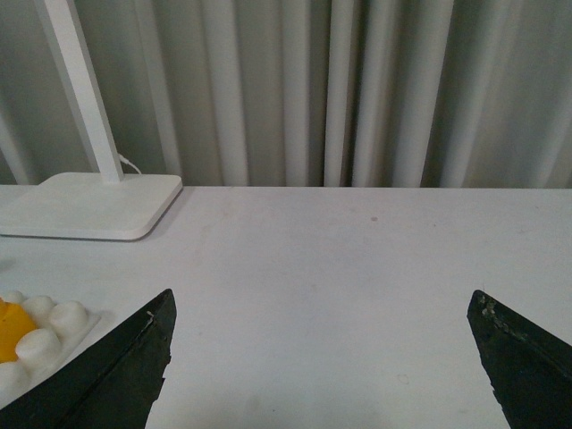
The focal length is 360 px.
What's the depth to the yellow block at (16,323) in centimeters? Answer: about 27.1 cm
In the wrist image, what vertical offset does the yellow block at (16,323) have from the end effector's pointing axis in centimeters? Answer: 13.6 cm down
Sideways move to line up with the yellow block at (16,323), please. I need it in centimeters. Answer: 21.6 cm to the left
